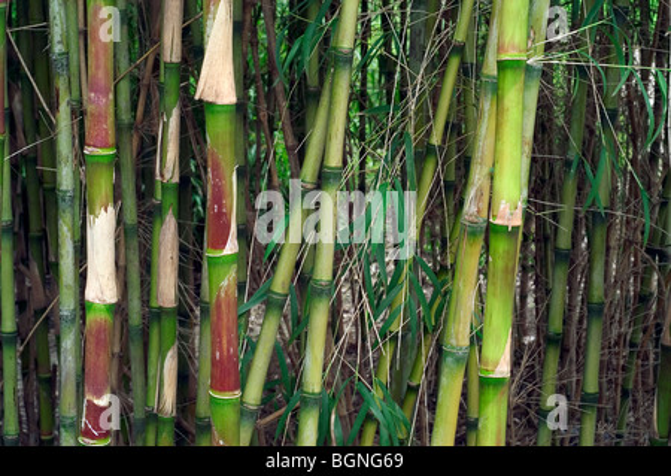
the green bamboo culm at [285, 272] range from camera - 2.31 m
closer: the surface at [509, 96] or the surface at [35, 218] - the surface at [509, 96]
dist the green bamboo culm at [285, 272] to the surface at [227, 305] - 0.20 m
the reddish brown bamboo segment at [224, 339] observed depth - 2.14 m
the surface at [215, 117] range from camera - 2.06 m
